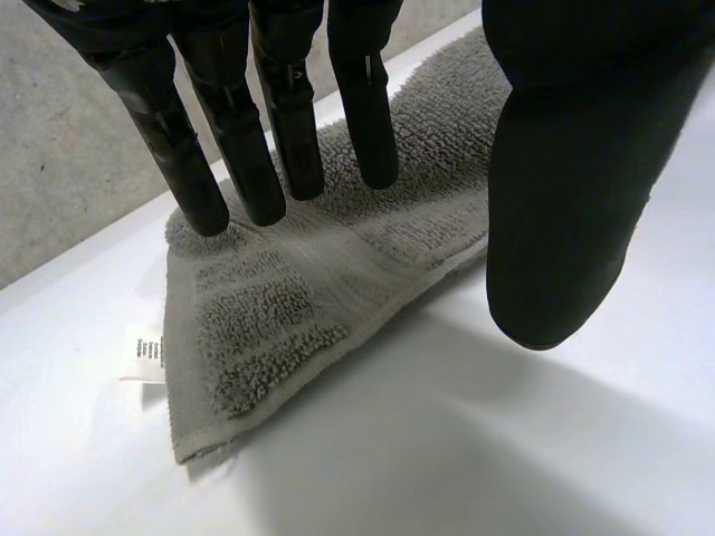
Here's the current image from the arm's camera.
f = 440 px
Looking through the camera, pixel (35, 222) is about 22 in away.
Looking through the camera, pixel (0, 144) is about 20 in away.
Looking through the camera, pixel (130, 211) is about 24 in away.
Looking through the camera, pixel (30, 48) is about 20 in away.
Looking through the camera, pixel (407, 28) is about 31 in away.
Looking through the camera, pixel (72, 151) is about 22 in away.
